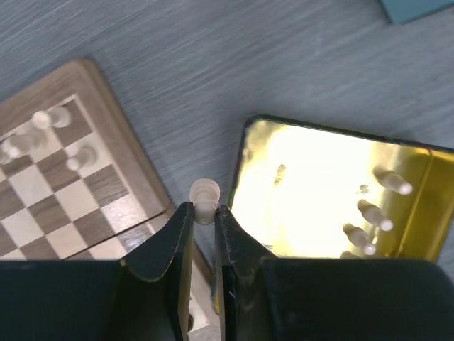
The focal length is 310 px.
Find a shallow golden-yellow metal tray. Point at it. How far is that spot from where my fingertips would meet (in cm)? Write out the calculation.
Where the fingertips would meet: pixel (202, 211), depth ≈ 14.9 cm
Shallow golden-yellow metal tray: pixel (311, 166), depth ≈ 27.4 cm
Ahead = object depth - fingertip depth = 27.4 - 14.9 = 12.5 cm
Right of the fingertips ≈ 9.5 cm
Down from the fingertips ≈ -2.5 cm
Distance = √(ahead² + right² + down²) = √(12.5² + 9.5² + (-2.5)²) = 15.9 cm
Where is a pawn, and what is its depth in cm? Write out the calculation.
Position in the image: (54, 117)
Edge pixels: (32, 123), (70, 114)
Size in the image = √((70 - 32)² + (123 - 114)²) = 39 px
Physical size ≈ 3.1 cm
Distance from the camera = focal length × physical size / size in the image = 310 × 3.1 / 39 = 24.6 cm
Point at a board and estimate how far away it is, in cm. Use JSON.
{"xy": [38, 211], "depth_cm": 27.4}
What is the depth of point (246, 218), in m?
0.289
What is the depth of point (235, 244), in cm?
9.1
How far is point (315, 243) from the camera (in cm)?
29.4
